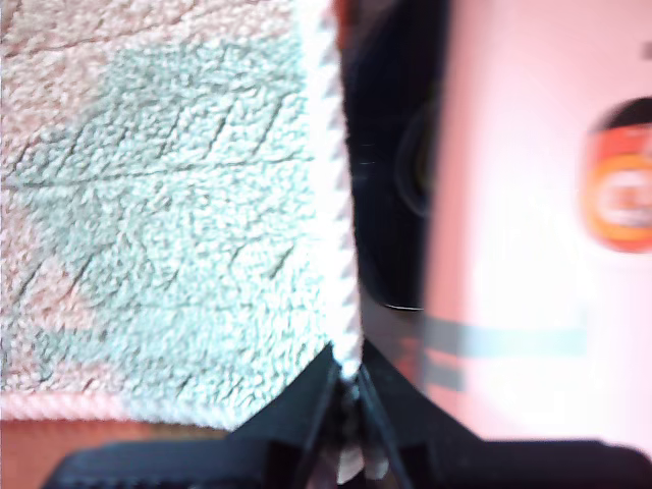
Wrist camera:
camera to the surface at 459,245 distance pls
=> 0.153 m
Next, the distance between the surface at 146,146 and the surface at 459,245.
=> 0.106 m
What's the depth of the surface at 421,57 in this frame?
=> 0.148 m
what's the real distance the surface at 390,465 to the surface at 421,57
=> 0.121 m
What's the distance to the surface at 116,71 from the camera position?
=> 0.145 m
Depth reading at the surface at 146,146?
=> 0.145 m
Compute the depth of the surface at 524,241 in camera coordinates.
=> 0.151 m
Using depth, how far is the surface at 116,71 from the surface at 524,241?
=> 0.141 m
